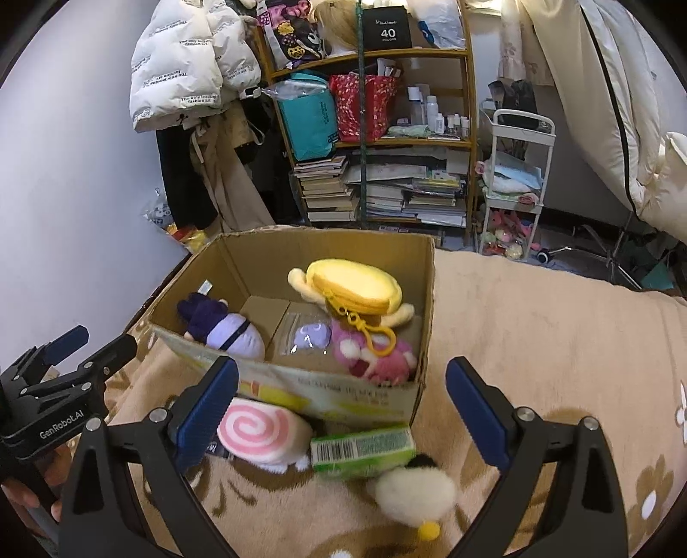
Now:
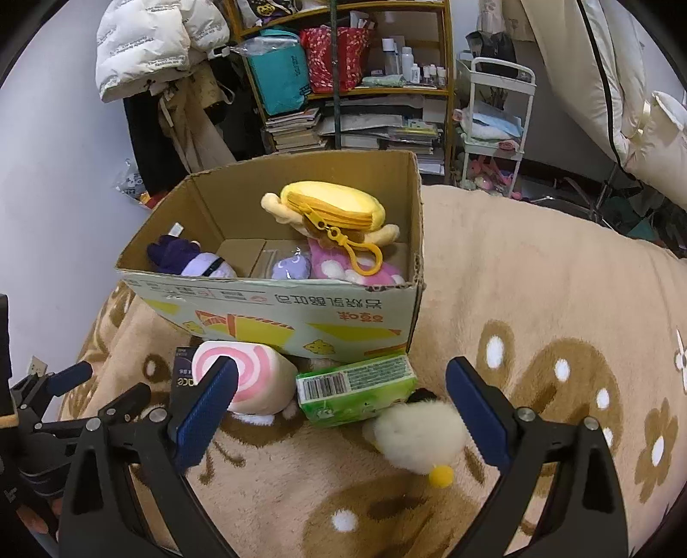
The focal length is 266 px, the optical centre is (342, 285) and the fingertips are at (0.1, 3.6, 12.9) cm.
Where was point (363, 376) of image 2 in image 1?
[370, 444]
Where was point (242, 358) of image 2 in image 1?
[263, 419]
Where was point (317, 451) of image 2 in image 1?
[323, 500]
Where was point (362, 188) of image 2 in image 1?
[382, 267]
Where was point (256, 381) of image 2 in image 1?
[273, 441]
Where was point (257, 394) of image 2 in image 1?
[273, 451]
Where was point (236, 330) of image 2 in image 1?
[259, 392]
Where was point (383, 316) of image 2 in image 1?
[389, 402]
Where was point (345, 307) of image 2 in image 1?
[357, 394]
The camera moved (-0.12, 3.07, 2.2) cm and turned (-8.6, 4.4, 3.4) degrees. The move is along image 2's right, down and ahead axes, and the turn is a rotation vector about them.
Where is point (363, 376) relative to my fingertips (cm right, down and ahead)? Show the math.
Same point in image 1: (370, 444)
Lens distortion: too large to triangulate
Estimated depth ~ 16.0 cm
Right of the camera ~ 1.3 cm
Down from the camera ~ 5.7 cm
Offset = (right, down, depth) - fingertips = (1.3, 5.7, 16.0) - (0.1, 3.6, 12.9) = (1.2, 2.1, 3.1) cm
Between the fingers? no
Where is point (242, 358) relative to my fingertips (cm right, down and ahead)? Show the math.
Same point in image 1: (263, 419)
Lens distortion: too large to triangulate
Estimated depth ~ 17.8 cm
Right of the camera ~ -7.3 cm
Down from the camera ~ 5.3 cm
Offset = (right, down, depth) - fingertips = (-7.3, 5.3, 17.8) - (0.1, 3.6, 12.9) = (-7.4, 1.7, 4.9) cm
Between the fingers? no
